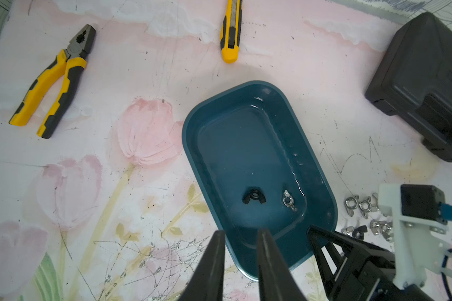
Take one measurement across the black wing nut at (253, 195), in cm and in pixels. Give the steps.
Physical span ≈ 3.4 cm
Opposite edges: (244, 195), (263, 195)
Apparent span = 263 - 244 = 19 px
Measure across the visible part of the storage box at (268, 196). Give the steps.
Physical span ≈ 25.2 cm
Opposite edges: (221, 92), (300, 264)
Apparent span = √((300 - 221)² + (264 - 92)²) = 189 px
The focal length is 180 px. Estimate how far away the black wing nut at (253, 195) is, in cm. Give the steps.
Distance from the camera = focal length × physical span / apparent span = 180 × 3.4 / 19 = 32.2 cm
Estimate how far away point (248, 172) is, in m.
0.307
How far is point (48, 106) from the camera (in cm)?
27.3
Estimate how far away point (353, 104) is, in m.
0.361
